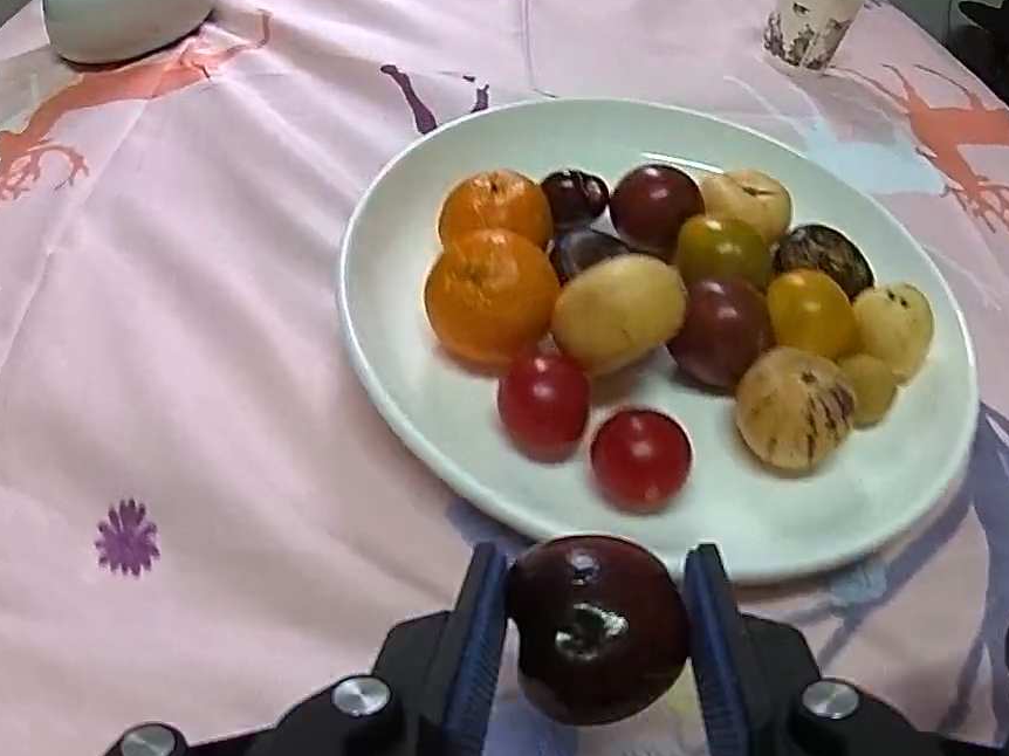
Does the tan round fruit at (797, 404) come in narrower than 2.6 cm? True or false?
False.

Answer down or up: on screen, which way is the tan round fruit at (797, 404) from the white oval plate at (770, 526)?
Up.

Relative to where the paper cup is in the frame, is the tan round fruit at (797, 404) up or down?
Down.

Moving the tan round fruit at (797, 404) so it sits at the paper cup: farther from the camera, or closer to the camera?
Farther.

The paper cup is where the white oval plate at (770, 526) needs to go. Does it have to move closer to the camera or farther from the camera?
Farther.

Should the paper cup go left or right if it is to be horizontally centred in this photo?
Left.

